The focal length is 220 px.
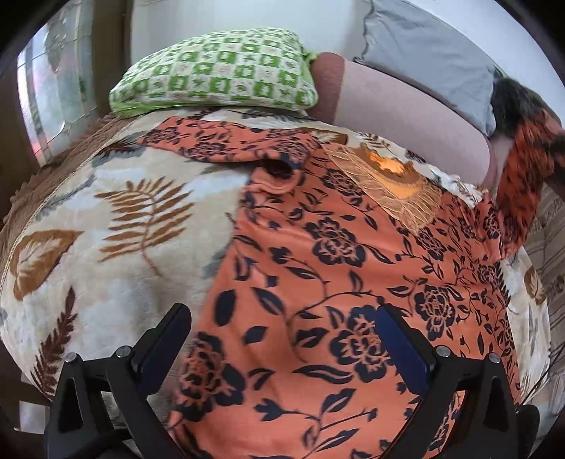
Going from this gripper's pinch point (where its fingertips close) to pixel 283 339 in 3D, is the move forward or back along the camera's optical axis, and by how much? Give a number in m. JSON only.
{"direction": "forward", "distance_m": 0.028}

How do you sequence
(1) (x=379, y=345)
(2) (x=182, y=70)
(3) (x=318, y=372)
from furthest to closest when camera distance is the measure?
(2) (x=182, y=70)
(1) (x=379, y=345)
(3) (x=318, y=372)

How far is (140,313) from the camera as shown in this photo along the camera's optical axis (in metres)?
0.14

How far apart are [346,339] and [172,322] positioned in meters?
0.14

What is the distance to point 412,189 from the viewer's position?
36.1 centimetres

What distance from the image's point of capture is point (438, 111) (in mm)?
476

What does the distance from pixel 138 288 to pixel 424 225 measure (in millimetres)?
396

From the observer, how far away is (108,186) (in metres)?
0.24

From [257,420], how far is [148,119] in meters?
0.57

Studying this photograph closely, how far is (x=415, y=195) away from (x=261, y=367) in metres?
0.39

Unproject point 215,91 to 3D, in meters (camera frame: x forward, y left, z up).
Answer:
(0.371, 0.141, 0.321)

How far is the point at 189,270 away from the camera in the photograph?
184 millimetres

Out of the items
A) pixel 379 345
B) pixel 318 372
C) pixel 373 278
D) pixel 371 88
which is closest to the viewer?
pixel 318 372

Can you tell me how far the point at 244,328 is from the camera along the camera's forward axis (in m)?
0.16

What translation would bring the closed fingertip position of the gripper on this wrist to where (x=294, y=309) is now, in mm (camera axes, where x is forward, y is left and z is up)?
(45, -11, -23)

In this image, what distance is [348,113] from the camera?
51.6 cm

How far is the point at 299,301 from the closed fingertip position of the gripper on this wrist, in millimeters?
55

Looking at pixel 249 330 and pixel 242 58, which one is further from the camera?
pixel 242 58

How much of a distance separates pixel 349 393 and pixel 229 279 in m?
0.14

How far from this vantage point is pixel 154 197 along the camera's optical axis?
23.7 centimetres

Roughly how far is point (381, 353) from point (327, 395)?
0.06 m

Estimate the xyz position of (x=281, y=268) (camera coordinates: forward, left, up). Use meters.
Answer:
(0.198, 0.000, -0.026)

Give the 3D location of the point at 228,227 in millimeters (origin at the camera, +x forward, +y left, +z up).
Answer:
(231, 58, 14)

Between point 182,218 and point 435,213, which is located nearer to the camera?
point 182,218

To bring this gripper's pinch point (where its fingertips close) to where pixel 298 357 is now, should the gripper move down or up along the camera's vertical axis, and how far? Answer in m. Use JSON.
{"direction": "down", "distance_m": 0.056}

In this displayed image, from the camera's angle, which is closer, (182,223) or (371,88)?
(182,223)

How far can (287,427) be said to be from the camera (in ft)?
0.39
